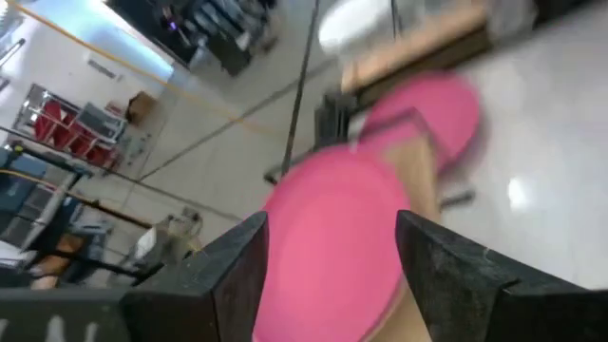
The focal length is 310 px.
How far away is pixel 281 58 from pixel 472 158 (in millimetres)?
2951

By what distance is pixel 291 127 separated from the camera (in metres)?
2.322

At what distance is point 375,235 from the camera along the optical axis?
258 millimetres

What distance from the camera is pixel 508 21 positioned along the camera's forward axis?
45.1 cm

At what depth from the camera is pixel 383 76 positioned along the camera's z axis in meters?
0.601

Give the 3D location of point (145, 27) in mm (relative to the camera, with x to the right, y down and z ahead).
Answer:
(-2137, -1954, 4052)

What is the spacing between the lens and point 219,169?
2.807m

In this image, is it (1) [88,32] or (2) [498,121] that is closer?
(2) [498,121]

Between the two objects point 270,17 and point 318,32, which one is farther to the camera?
point 270,17

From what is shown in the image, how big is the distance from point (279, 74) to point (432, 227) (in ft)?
9.935

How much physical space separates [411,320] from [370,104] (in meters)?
0.438

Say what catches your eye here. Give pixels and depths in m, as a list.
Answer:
- magenta plate (332,248): 0.294 m

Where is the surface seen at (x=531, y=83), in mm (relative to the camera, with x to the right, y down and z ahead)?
(296, -120, 401)

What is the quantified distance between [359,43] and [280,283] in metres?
1.135

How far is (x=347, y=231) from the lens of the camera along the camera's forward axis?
0.945ft

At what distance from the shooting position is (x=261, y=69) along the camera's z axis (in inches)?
129.67

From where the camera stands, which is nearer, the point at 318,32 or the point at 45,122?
the point at 318,32

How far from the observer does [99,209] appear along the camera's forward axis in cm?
242.0
